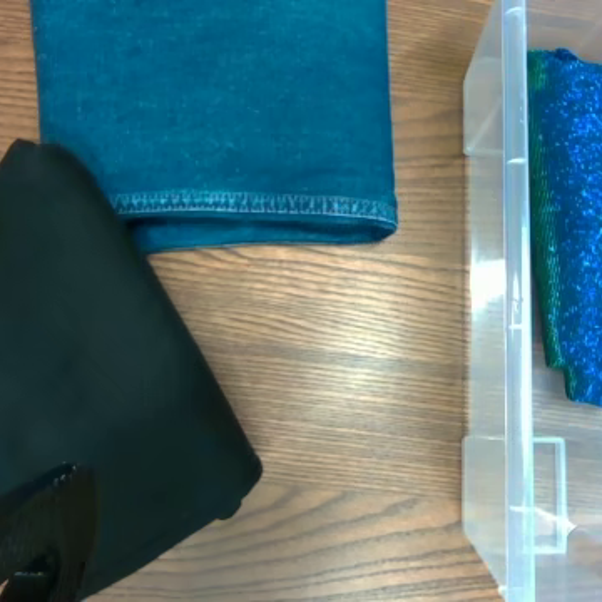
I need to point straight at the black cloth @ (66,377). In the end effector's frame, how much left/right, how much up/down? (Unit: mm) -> 161 mm left; 96 mm down
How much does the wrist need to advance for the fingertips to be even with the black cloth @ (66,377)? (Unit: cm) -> 17.9 cm
